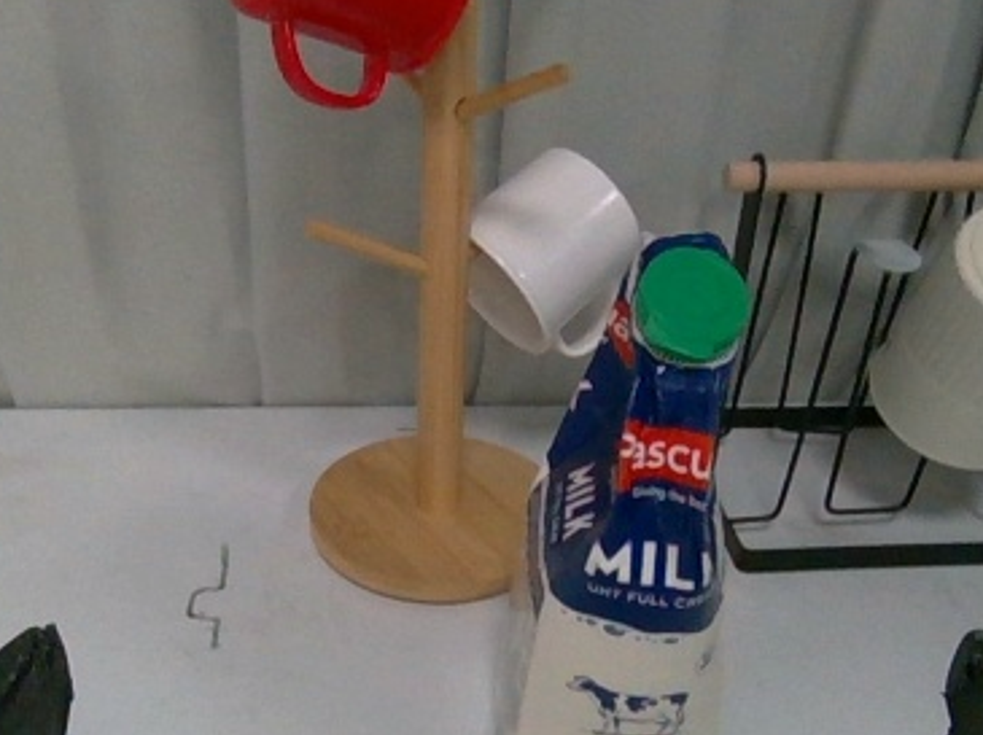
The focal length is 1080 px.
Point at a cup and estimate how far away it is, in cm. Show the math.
Pixel: (556, 235)
Opposite edges: (510, 337), (587, 162)
Span in the image = √((587 - 510)² + (337 - 162)²) = 191 px
Actual span ≈ 8.5 cm
Depth = focal length · actual span / span in the image = 1080 · 8.5 / 191 = 48.1 cm
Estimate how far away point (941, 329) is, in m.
0.444
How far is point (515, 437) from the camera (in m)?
0.606
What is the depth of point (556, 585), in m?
0.328
